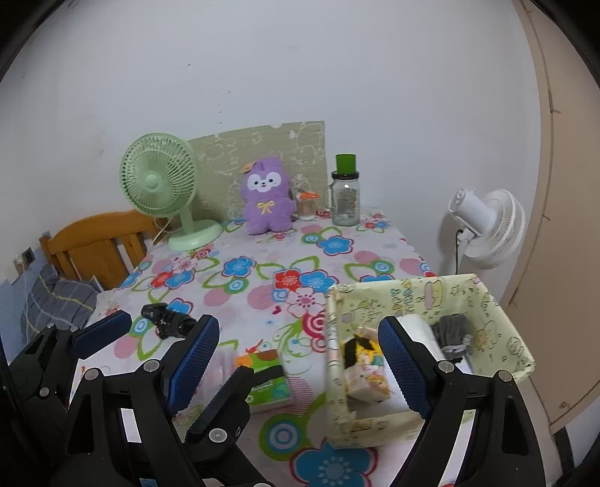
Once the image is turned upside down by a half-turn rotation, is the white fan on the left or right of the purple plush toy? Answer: left
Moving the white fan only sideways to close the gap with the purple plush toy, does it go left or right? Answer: left
